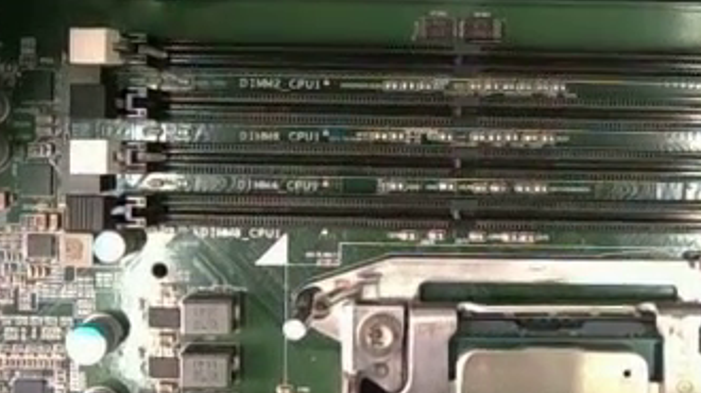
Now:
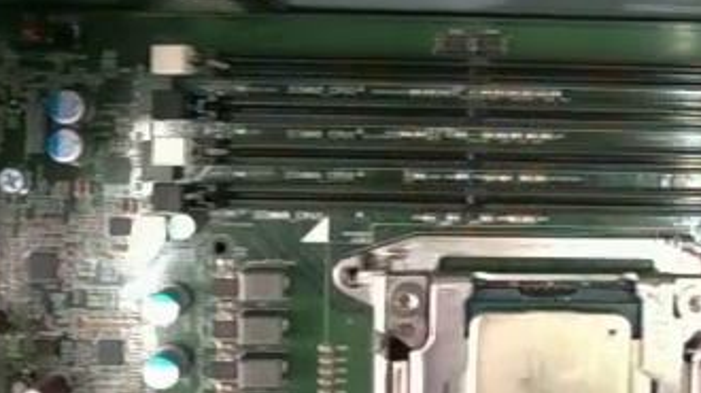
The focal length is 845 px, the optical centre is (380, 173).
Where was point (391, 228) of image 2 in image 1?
[362, 248]
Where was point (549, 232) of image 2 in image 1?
[550, 253]
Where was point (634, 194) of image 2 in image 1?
[652, 207]
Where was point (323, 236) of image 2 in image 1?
[282, 258]
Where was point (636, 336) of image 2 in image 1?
[655, 378]
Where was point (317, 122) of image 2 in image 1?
[274, 121]
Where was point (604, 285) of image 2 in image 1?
[616, 317]
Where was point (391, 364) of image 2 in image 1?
out of view
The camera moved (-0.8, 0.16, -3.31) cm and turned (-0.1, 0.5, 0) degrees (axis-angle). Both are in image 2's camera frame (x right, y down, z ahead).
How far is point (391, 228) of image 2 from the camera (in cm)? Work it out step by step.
In image 1: (362, 248)
Lens distortion: small
Without the rotation = (362, 248) rotated by (0.1, -0.5, 0) degrees = (355, 247)
Shift in x = 355 - 391 = -36 px
Pixels from centre = 355 - 380 = -25 px
Depth = (focal length · move right - pixels from centre · move ahead) / shift = (845 · (-0.8) - (-25) · (-3.31)) / (-36) = (-676 - 82.75) / (-36) = -758.75 / (-36) = 21.1 cm
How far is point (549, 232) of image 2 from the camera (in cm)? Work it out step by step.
In image 1: (550, 253)
Lens distortion: small
Without the rotation = (550, 253) rotated by (0.1, -0.5, 0) degrees = (542, 251)
Shift in y = 251 - 232 = 19 px
Pixels from centre = 251 - 173 = 78 px
Depth = (focal length · move down - pixels from centre · move ahead) / shift = (845 · 0.16 - 78 · (-3.31)) / 19 = (135.2 - (-258.18)) / 19 = 393.38 / 19 = 20.7 cm
